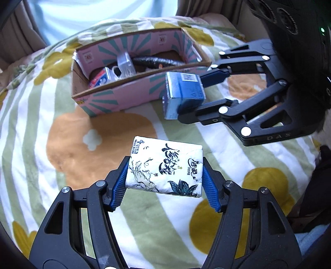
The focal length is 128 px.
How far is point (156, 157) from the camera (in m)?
0.106
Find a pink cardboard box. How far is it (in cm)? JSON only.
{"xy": [124, 97], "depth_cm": 24.0}
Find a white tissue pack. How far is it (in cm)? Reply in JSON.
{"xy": [165, 167], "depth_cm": 10.3}
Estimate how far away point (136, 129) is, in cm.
25.7
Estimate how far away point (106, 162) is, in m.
0.224
